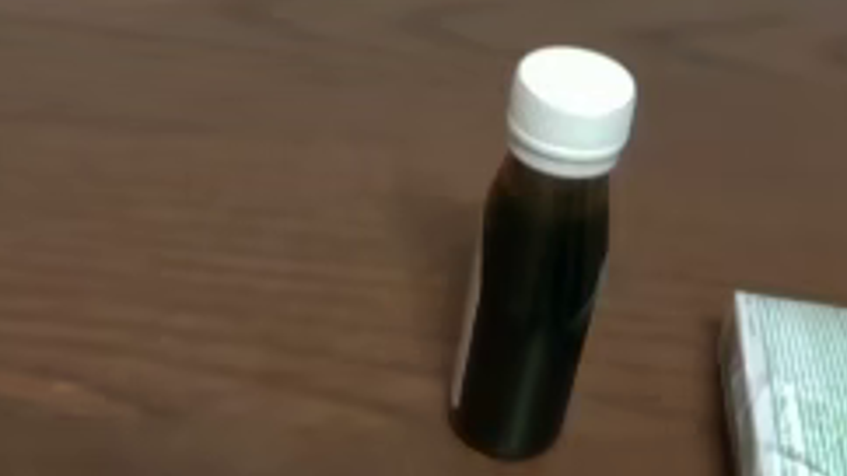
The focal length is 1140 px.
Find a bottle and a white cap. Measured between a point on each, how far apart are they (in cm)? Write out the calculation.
Bottle: at (544, 236), depth ≈ 28.1 cm
White cap: at (575, 85), depth ≈ 27.1 cm
Gap across the image ≈ 3.7 cm
Depth gap = 28.1 - 27.1 = 1.0 cm
Straight-line distance = sqrt(gap across the image^2 + depth gap^2) = sqrt(3.7^2 + 1.0^2) = 3.8 cm
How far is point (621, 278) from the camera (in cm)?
38.7
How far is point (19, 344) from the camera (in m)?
0.34
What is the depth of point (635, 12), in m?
0.56
